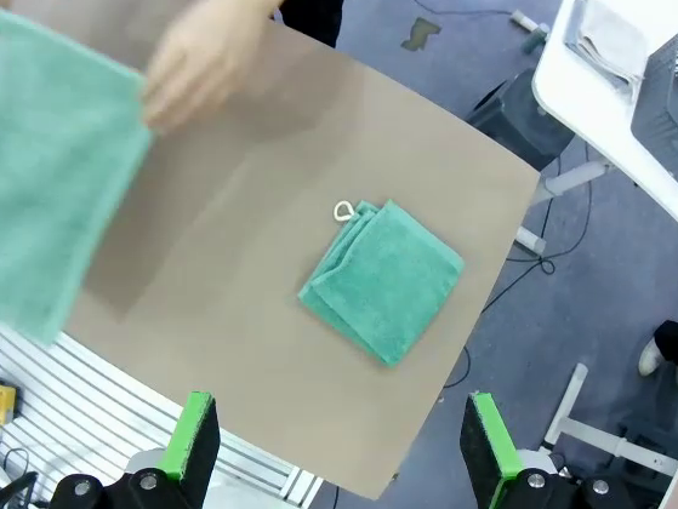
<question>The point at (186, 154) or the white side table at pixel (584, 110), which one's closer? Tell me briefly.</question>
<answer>Should be the point at (186, 154).</answer>
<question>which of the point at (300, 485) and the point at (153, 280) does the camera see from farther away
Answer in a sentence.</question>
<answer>The point at (300, 485) is farther.</answer>
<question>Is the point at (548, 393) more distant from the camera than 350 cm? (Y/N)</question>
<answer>N.</answer>
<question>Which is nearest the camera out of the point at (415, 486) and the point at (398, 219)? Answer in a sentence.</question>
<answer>The nearer one is the point at (398, 219).</answer>
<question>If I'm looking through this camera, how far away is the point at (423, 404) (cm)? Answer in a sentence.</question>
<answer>I'd estimate 62.4 cm.</answer>
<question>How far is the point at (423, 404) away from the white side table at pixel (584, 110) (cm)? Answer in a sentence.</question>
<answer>I'd say 62.1 cm.</answer>
